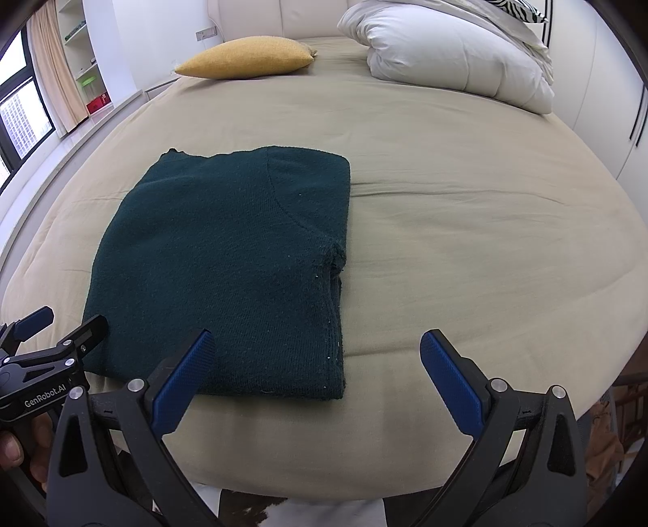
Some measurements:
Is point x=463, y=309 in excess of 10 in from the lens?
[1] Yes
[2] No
[2]
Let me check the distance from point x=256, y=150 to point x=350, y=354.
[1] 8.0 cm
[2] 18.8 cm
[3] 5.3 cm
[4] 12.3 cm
[2]
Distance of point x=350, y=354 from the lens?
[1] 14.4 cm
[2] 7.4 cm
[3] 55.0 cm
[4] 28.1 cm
[1]
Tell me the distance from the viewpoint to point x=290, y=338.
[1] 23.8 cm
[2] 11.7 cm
[2]
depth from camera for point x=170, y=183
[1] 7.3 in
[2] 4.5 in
[1]
